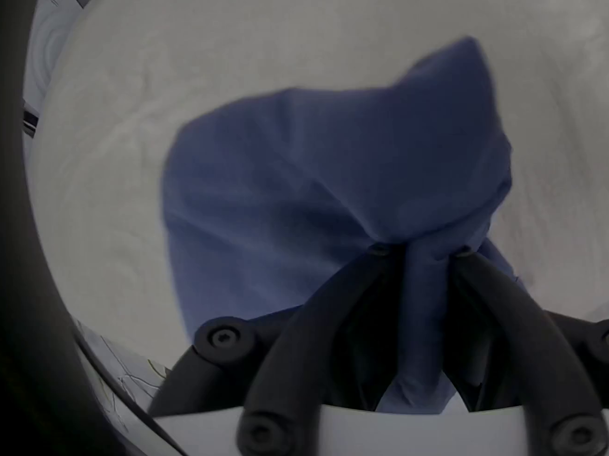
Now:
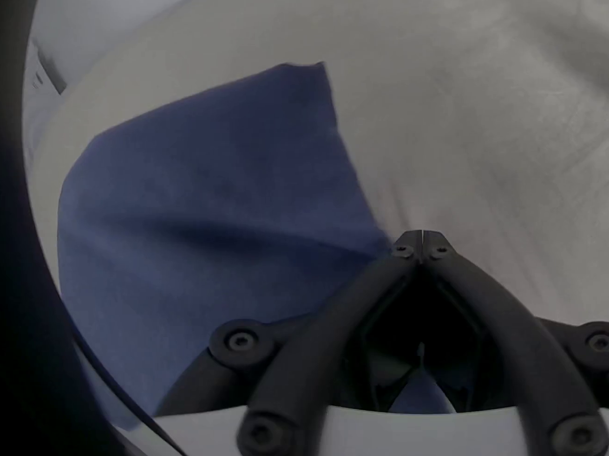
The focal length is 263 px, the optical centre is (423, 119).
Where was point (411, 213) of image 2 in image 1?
[528, 194]
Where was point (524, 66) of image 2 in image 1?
[607, 90]
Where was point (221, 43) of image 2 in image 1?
out of view
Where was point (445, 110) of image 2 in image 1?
[553, 117]
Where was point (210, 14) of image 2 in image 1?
out of view
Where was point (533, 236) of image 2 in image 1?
[592, 222]
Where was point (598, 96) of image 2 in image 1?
out of view
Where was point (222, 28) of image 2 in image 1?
out of view
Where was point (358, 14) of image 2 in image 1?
out of view
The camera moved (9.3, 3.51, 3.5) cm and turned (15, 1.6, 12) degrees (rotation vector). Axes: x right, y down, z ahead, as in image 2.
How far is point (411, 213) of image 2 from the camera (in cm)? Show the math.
Match in image 1: (528, 194)
Lens distortion: too large to triangulate
Depth: about 12.8 cm
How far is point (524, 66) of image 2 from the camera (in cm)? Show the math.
Match in image 1: (607, 90)
Lens distortion: too large to triangulate
Depth: about 19.5 cm
